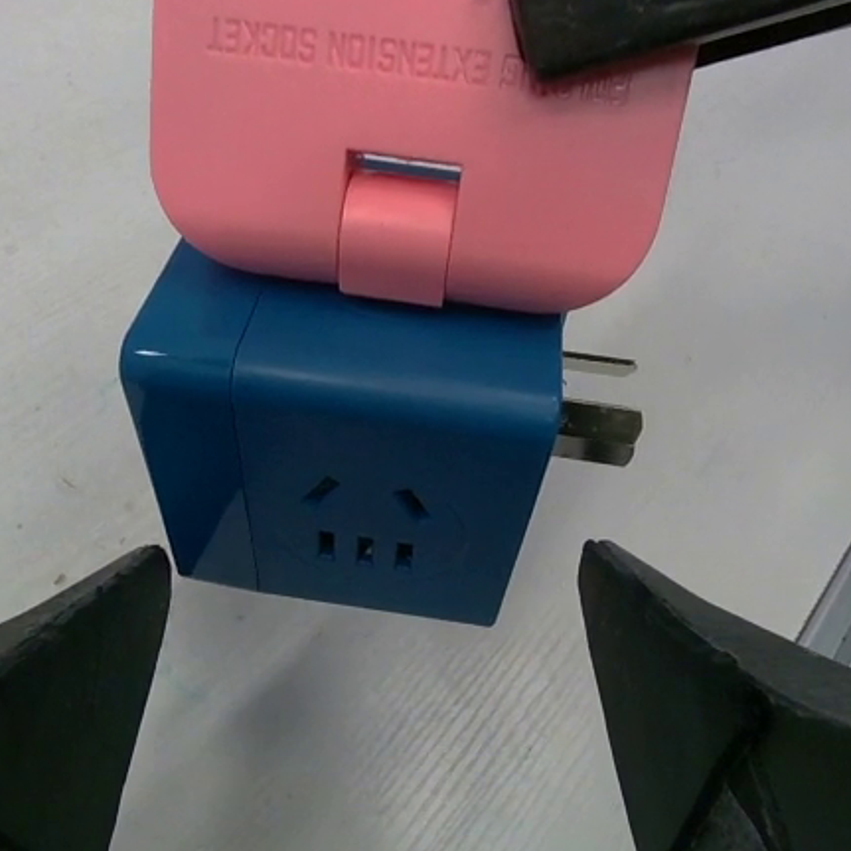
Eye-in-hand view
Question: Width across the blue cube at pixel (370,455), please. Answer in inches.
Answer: roughly 2.2 in

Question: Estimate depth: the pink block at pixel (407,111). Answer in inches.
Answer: Somewhere near 3.5 in.

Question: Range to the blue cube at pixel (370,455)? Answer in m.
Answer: About 0.102 m.

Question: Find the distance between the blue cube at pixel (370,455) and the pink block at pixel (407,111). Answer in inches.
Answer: The distance is about 1.7 in.

